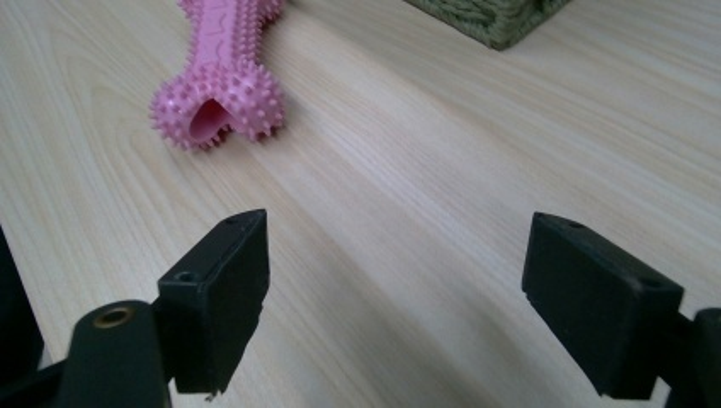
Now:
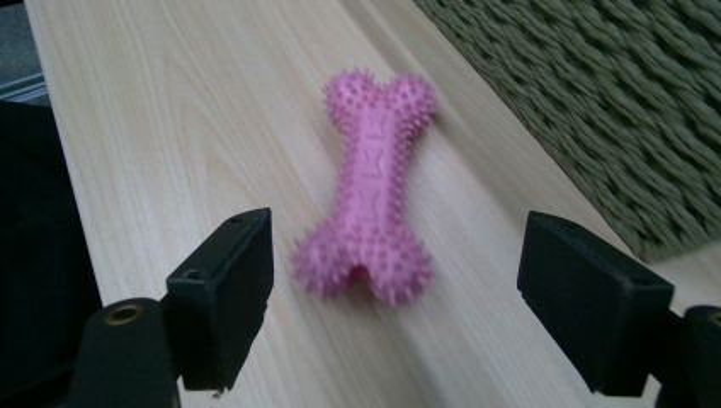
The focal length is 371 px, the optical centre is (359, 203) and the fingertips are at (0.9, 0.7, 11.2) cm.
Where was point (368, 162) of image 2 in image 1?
[211, 24]
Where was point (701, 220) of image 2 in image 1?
out of view
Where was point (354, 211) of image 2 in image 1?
[200, 60]
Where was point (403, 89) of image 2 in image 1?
out of view
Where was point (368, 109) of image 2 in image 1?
out of view
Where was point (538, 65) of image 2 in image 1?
out of view
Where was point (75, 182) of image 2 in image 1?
out of view
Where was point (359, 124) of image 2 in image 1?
[204, 4]
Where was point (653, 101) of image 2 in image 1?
out of view
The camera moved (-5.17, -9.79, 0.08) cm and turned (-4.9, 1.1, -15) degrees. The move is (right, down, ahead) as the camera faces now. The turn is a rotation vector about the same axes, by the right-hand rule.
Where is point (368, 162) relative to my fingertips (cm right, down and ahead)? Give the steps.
Match in image 1: (211, 24)
Lens distortion: small
Without the rotation = (211, 24) rotated by (4.9, -1.1, 15) degrees = (254, -54)
Shift in y = -54 - 162 = -216 px
Pixels from centre = -54 - 203 = -257 px
Depth = (focal length × move down - pixels from centre × move ahead) / shift = (371 × (-9.79) - (-257) × 0.08) / (-216) = (-3632.09 - (-20.56)) / (-216) = -3611.53 / (-216) = 16.7 cm
Right of the camera = (x - centre x) × depth / focal length = (368 - 359) × 16.7 / 371 = 0.4 cm
Down from the camera = (y - centre y) × depth / focal length = (162 - 203) × 16.7 / 371 = -1.8 cm
Offset = (right, down, depth) - fingertips = (0.4, -1.8, 16.7) - (0.9, 0.7, 11.2) = (-0.5, -2.5, 5.5) cm
Between the fingers? no
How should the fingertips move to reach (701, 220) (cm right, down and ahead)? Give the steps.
Match in image 1: out of view, so can't triangulate
Estimated depth ≈ 14.3 cm
Right of the camera = (x - centre x) × depth / focal length = (701 - 359) × 14.3 / 371 = 13.2 cm
Down from the camera = (y - centre y) × depth / focal length = (220 - 203) × 14.3 / 371 = 0.7 cm
Offset = (right, down, depth) - fingertips = (13.2, 0.7, 14.3) - (0.9, 0.7, 11.2) = (12.3, 0.0, 3.1) cm
Between the fingers? no
